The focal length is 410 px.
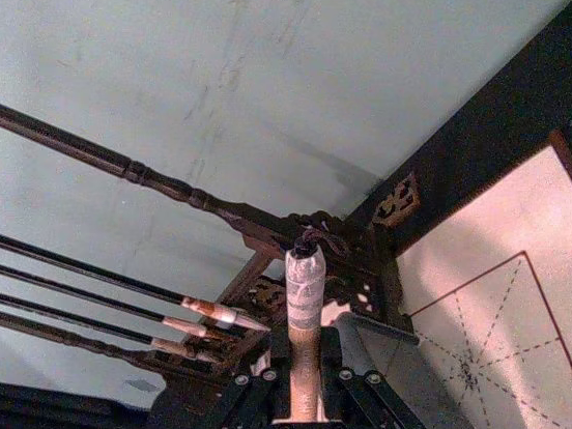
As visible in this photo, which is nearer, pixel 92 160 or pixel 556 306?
pixel 556 306

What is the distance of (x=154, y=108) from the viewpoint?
0.34 metres

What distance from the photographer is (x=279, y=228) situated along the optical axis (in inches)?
10.74

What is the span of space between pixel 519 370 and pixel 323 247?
134 millimetres

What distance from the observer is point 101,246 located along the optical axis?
50.0 centimetres

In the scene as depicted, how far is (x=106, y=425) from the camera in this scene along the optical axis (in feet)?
3.10

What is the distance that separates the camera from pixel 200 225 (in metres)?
0.46

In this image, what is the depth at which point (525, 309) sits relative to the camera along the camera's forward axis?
8.27 inches

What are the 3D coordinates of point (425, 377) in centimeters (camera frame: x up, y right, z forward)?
(-9.5, 8.1, 23.8)

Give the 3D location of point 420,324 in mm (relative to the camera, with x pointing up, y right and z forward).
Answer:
(-74, 90, 273)

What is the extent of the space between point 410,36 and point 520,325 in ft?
0.67

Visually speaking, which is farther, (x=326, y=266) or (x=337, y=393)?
(x=326, y=266)

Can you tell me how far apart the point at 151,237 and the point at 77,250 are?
0.11 metres

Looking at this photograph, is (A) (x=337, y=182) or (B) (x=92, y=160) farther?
(A) (x=337, y=182)

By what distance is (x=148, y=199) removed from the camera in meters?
0.43

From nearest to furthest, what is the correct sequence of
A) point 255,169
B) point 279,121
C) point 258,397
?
point 258,397
point 279,121
point 255,169

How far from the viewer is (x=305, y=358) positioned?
0.15m

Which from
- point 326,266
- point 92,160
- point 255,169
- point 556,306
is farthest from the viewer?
point 255,169

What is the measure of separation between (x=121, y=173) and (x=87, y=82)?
136 millimetres

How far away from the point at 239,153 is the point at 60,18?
17.2 cm

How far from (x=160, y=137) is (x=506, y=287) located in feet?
0.97

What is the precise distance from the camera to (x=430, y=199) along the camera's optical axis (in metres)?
0.31

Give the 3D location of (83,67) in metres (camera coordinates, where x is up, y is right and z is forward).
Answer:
(0.115, -0.159, 0.317)
